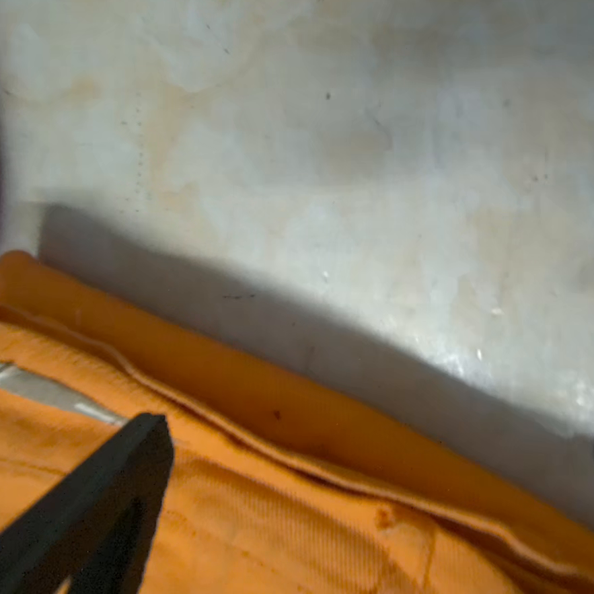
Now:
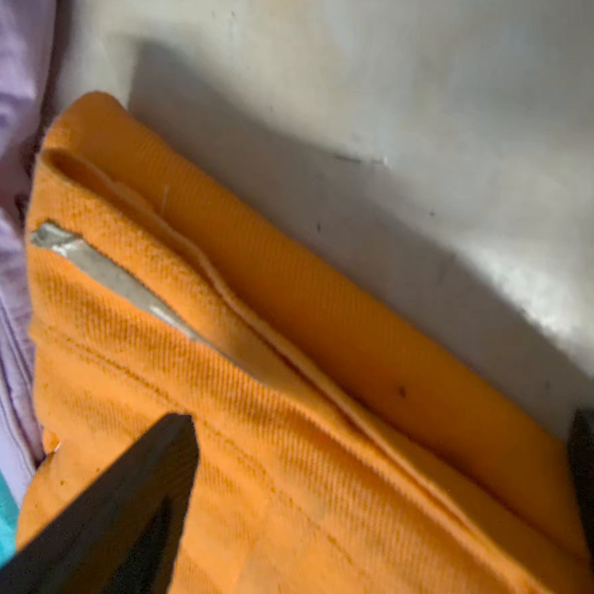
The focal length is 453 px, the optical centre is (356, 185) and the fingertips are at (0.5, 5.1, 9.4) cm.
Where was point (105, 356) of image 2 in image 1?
[36, 465]
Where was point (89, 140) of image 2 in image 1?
[9, 289]
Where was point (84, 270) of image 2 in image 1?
[15, 392]
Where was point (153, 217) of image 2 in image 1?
[70, 333]
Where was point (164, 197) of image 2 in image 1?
[77, 317]
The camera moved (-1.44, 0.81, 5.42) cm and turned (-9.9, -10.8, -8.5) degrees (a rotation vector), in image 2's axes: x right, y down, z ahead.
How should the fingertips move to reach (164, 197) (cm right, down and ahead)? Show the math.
In image 1: (77, 317)
Lens distortion: small, but non-square pixels can throw off triangulation
Depth by eye ≈ 10.5 cm
Right of the camera = (x - centre x) * depth / focal length = (164 - 356) * 10.5 / 453 = -4.5 cm
Down from the camera = (y - centre y) * depth / focal length = (197 - 185) * 10.5 / 453 = 0.3 cm
Offset = (right, down, depth) - fingertips = (-4.5, 0.3, 10.5) - (0.5, 5.1, 9.4) = (-5.0, -4.8, 1.1) cm
If I closed now, would that point be between the fingertips? no
